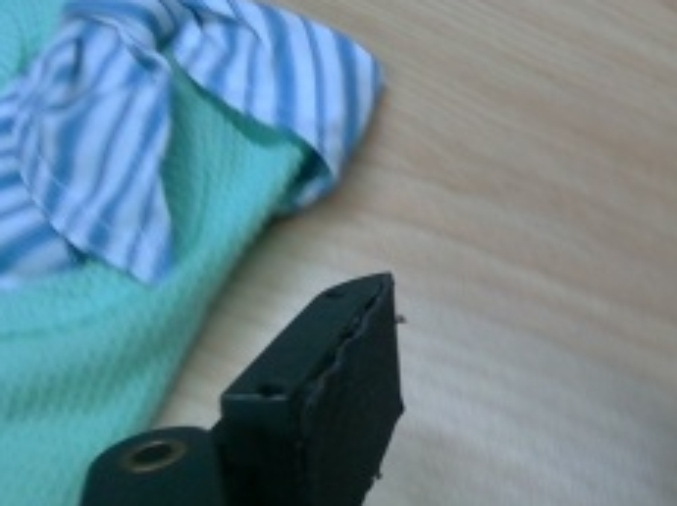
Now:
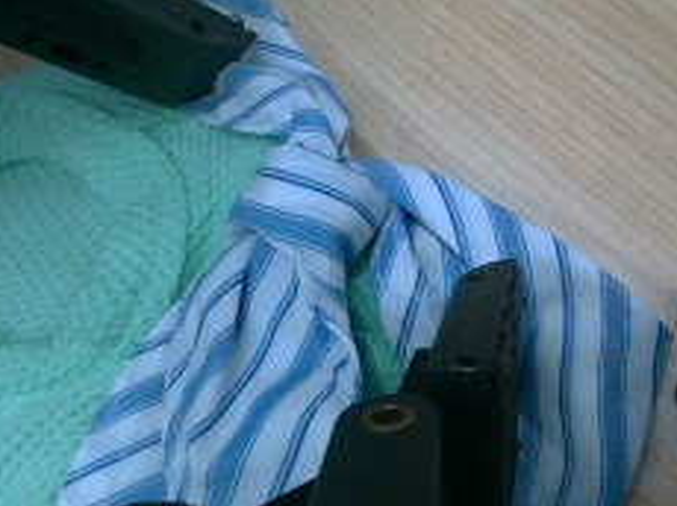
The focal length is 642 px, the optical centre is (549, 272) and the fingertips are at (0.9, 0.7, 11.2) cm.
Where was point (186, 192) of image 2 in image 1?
[16, 21]
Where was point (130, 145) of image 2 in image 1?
out of view
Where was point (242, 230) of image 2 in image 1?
[74, 14]
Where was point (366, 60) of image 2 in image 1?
out of view
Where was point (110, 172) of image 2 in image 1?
out of view
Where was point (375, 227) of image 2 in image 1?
[175, 19]
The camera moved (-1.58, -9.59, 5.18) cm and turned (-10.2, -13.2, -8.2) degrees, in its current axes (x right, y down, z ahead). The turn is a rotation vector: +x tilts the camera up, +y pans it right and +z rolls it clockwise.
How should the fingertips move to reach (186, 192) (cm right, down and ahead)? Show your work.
Match in image 1: (16, 21)
Lens distortion: small
Without the rotation = (16, 21) rotated by (10.2, 13.2, 8.2) degrees = (238, -135)
Shift in y = -135 − 192 = -327 px
Pixels from centre = -135 − 272 = -407 px
Depth = (focal length × move down − pixels from centre × move ahead) / shift = (642 × (-9.59) − (-407) × 5.18) / (-327) = (-6156.78 − (-2108.26)) / (-327) = -4048.52 / (-327) = 12.4 cm
Right of the camera = (x − centre x) × depth / focal length = (186 − 549) × 12.4 / 642 = -7.0 cm
Down from the camera = (y − centre y) × depth / focal length = (192 − 272) × 12.4 / 642 = -1.5 cm
Offset = (right, down, depth) − fingertips = (-7.0, -1.5, 12.4) − (0.9, 0.7, 11.2) = (-7.9, -2.2, 1.2) cm
Between the fingers? no
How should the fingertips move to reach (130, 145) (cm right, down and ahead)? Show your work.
Match in image 1: out of view, so can't triangulate
Estimated depth ≈ 13.0 cm
Right of the camera = (x − centre x) × depth / focal length = (130 − 549) × 13.0 / 642 = -8.5 cm
Down from the camera = (y − centre y) × depth / focal length = (145 − 272) × 13.0 / 642 = -2.6 cm
Offset = (right, down, depth) − fingertips = (-8.5, -2.6, 13.0) − (0.9, 0.7, 11.2) = (-9.4, -3.3, 1.8) cm
Between the fingers? no
